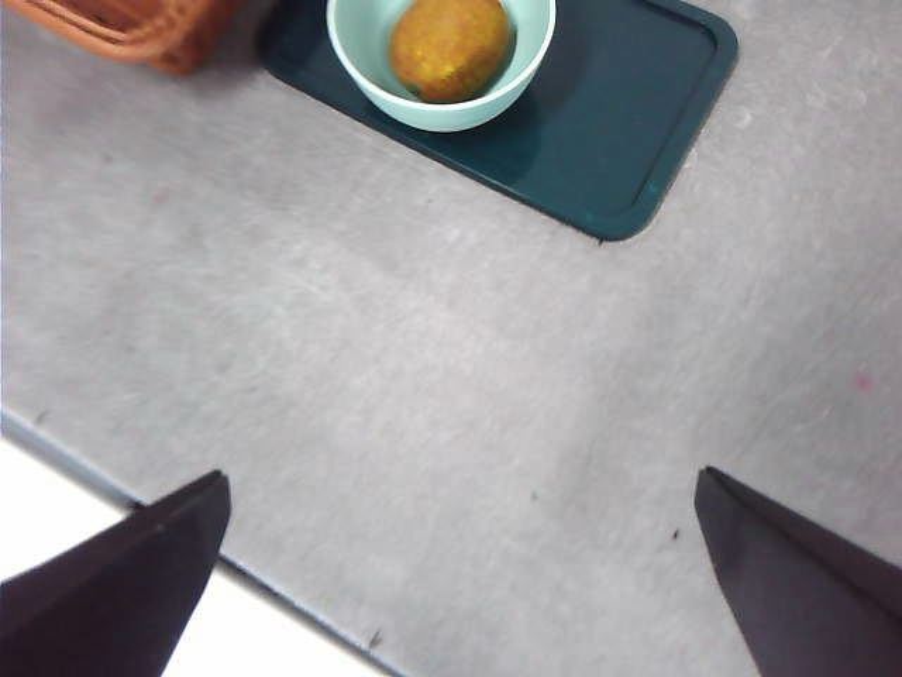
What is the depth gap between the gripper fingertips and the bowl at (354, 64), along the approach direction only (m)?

0.267 metres

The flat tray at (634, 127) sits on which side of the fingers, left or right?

right

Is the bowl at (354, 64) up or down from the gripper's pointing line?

up

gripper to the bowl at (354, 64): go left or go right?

left

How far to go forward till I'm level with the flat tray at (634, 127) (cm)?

29.7 centimetres

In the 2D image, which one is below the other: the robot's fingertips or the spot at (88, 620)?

the spot at (88, 620)

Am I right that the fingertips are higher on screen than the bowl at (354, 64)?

no

